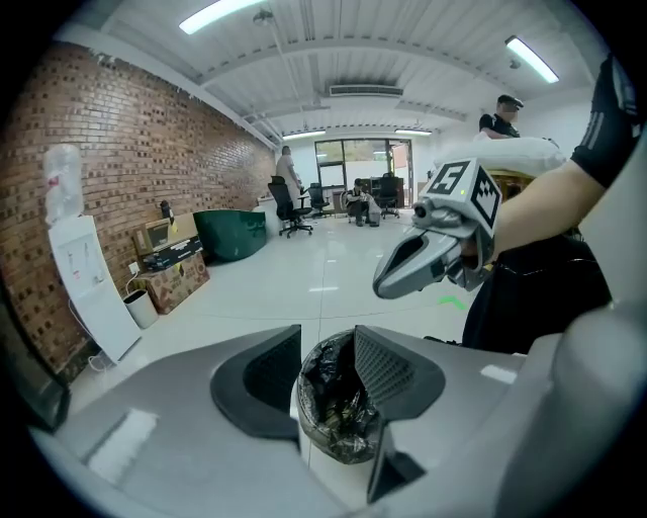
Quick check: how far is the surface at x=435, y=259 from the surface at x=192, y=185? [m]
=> 2.465 m.
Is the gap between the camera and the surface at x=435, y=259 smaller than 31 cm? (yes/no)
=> Yes.
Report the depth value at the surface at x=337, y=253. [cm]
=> 173.4 cm.
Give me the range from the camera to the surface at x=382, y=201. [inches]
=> 142.8 in.
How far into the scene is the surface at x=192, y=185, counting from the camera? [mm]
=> 1505 mm.
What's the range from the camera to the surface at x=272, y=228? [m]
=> 2.744 m.
